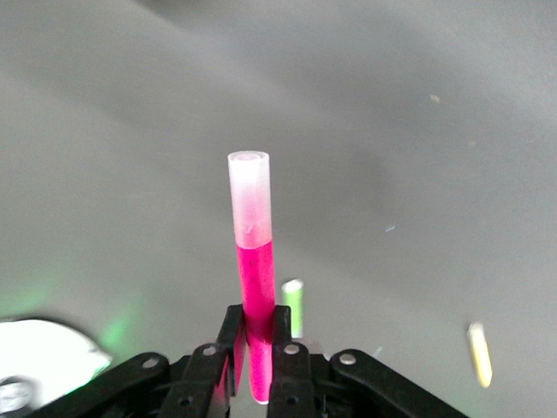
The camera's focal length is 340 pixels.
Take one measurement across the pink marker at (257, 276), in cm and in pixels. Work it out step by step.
Physical size ~ 1.4 cm
Endpoints: (240, 278), (273, 276)
Size in the image = sqrt((273 - 240)**2 + (278 - 276)**2) = 33 px
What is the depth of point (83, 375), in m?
0.589
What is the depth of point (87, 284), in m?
0.471
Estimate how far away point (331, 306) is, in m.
0.430
